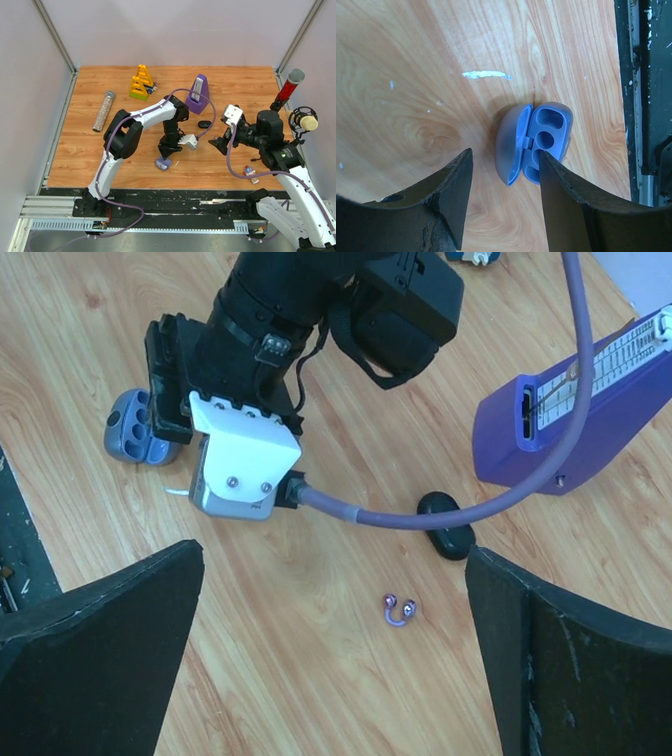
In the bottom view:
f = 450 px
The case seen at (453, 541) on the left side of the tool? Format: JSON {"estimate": false}
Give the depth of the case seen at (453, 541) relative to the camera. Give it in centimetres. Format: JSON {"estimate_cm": 39.7}
